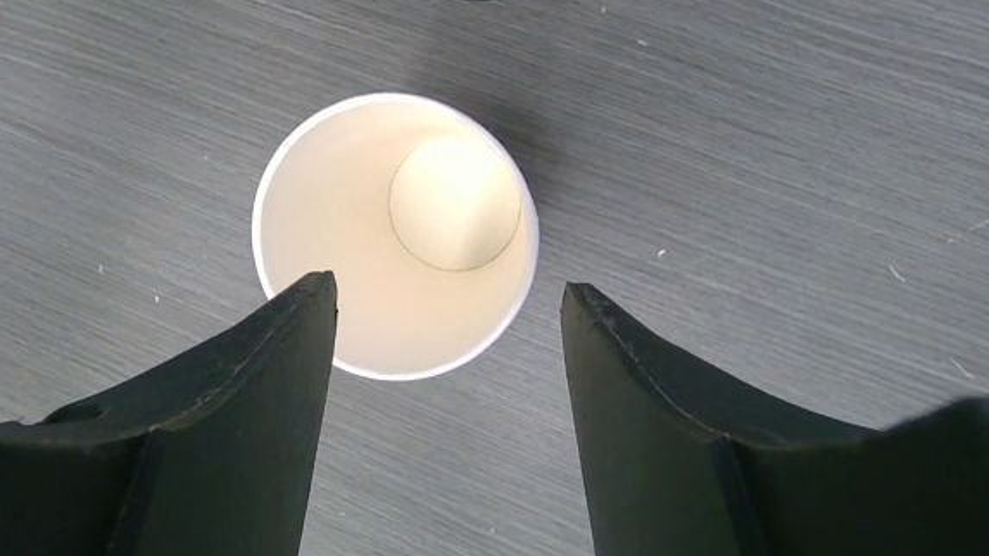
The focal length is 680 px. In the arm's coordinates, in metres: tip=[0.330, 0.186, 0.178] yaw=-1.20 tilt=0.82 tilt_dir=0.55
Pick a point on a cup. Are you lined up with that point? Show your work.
Cup: pixel (392, 194)
Where the gripper would land if lowered vertically: (517, 233)
Gap right in the image ≈ -0.058 m
Gap up in the image ≈ 0.017 m
Image right, in the arm's axes = (cos(yaw), sin(yaw)) = (cos(-1.20), sin(-1.20)) = (0.362, -0.932)
Image up, in the arm's axes = (-sin(yaw), cos(yaw)) = (0.932, 0.362)
Move = gap right × image right + gap up × image up = -0.058 × (0.362, -0.932) + 0.017 × (0.932, 0.362) = (-0.005, 0.060) m
New position = tip + move = (0.330, 0.186) + (-0.005, 0.060) = (0.325, 0.246) m
Distance to move = √((-0.005)² + 0.060²) = 0.060 m
Lined up (within 0.02 m)? 0.060 ≥ 0.02, so no
